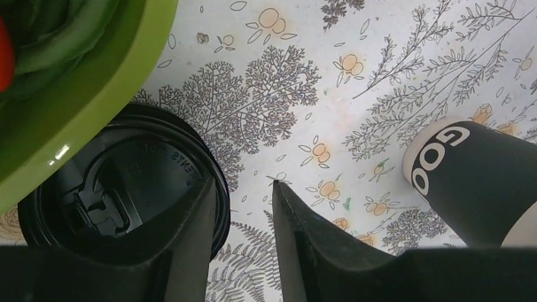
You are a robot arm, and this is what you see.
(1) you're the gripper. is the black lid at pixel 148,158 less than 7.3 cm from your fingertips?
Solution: Yes
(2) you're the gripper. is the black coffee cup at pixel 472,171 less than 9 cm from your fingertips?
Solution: No
